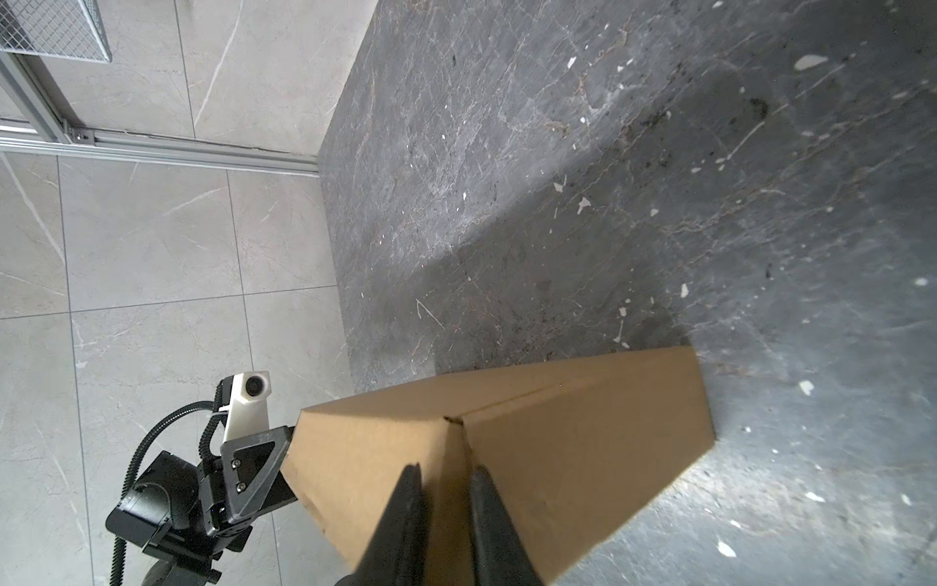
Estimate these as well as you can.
[INFO] remaining fingertip advance to the cardboard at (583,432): 0.02 meters.
[INFO] the cardboard lateral side relative to the gripper: Right.
